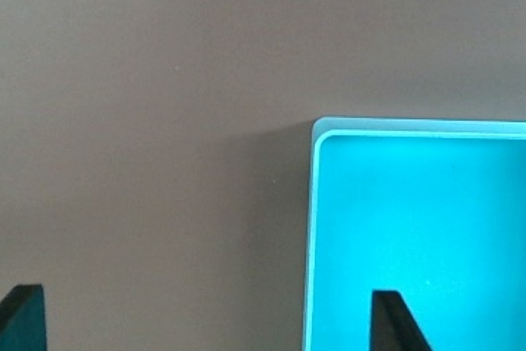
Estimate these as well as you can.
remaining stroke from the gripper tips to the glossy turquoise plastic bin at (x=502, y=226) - 33.1 centimetres
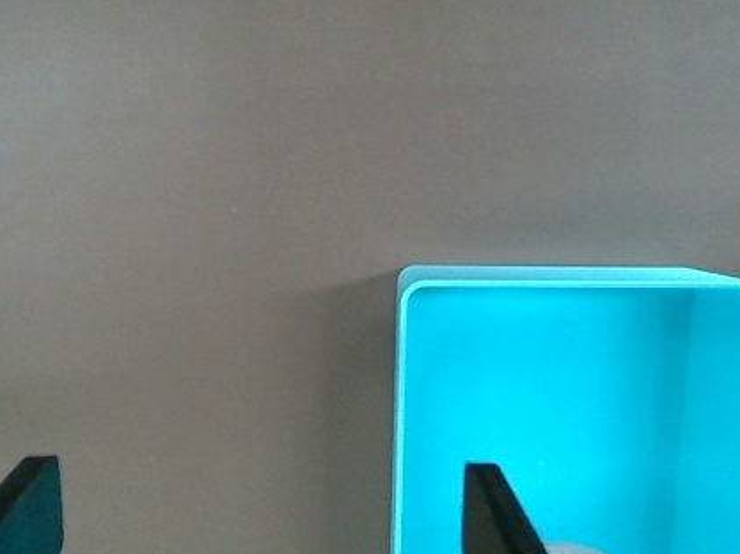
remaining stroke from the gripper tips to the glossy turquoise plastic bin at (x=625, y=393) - 34.2 centimetres
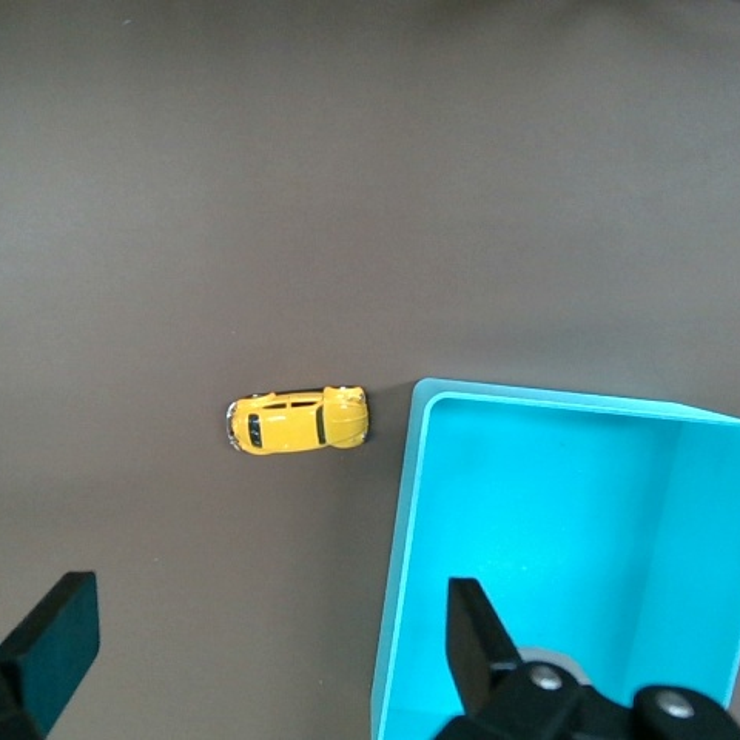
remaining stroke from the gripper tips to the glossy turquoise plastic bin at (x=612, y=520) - 31.6 centimetres
